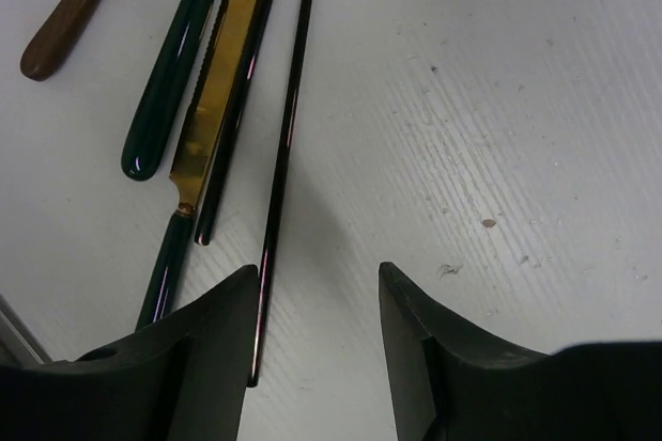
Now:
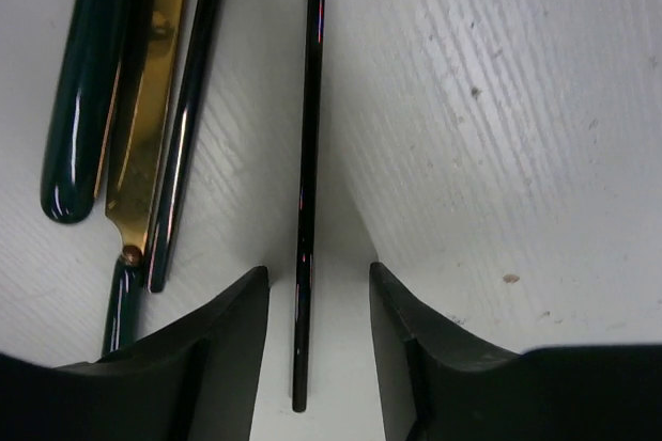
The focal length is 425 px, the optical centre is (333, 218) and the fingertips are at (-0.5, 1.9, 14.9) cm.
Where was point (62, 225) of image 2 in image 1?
[134, 180]
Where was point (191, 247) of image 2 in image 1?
[234, 204]
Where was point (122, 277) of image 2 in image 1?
[175, 228]
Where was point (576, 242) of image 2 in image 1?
[534, 186]
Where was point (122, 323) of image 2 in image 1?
[169, 271]
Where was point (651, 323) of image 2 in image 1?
[617, 262]
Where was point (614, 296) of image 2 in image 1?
[578, 236]
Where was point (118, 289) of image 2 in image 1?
[170, 240]
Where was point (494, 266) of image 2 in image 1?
[473, 211]
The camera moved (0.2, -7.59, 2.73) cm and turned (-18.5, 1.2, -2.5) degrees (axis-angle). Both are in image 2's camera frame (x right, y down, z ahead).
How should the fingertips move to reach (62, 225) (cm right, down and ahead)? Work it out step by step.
In image 1: (134, 180)
Lens distortion: small
With the camera's turn undone = (134, 180) rotated by (18.5, -1.2, 2.5) degrees = (109, 21)
Parallax in y = 21 - 225 = -204 px
Pixels from centre = 21 - 218 = -197 px
Depth = (focal length * move down - pixels from centre * move ahead) / parallax = (425 * (-7.59) - (-197) * 2.73) / (-204) = (-3225.75 - (-537.81)) / (-204) = -2687.94 / (-204) = 13.2 cm
Right of the camera = (x - centre x) * depth / focal length = (62 - 333) * 13.2 / 425 = -8.4 cm
Down from the camera = (y - centre y) * depth / focal length = (225 - 218) * 13.2 / 425 = 0.2 cm
From the fingertips = (right, down, depth) - fingertips = (-8.4, 0.2, 13.2) - (-0.5, 1.9, 14.9) = (-7.9, -1.7, -1.7) cm
If I closed now, would that point be between the fingertips? no
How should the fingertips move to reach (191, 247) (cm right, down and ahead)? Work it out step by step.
In image 1: (234, 204)
Lens distortion: small
With the camera's turn undone = (234, 204) rotated by (18.5, -1.2, 2.5) degrees = (221, 55)
Parallax in y = 55 - 247 = -192 px
Pixels from centre = 55 - 218 = -163 px
Depth = (focal length * move down - pixels from centre * move ahead) / parallax = (425 * (-7.59) - (-163) * 2.73) / (-192) = (-3225.75 - (-444.99)) / (-192) = -2780.76 / (-192) = 14.5 cm
Right of the camera = (x - centre x) * depth / focal length = (191 - 333) * 14.5 / 425 = -4.8 cm
Down from the camera = (y - centre y) * depth / focal length = (247 - 218) * 14.5 / 425 = 1.0 cm
From the fingertips = (right, down, depth) - fingertips = (-4.8, 1.0, 14.5) - (-0.5, 1.9, 14.9) = (-4.3, -0.9, -0.4) cm
If I closed now, would that point be between the fingertips? maybe
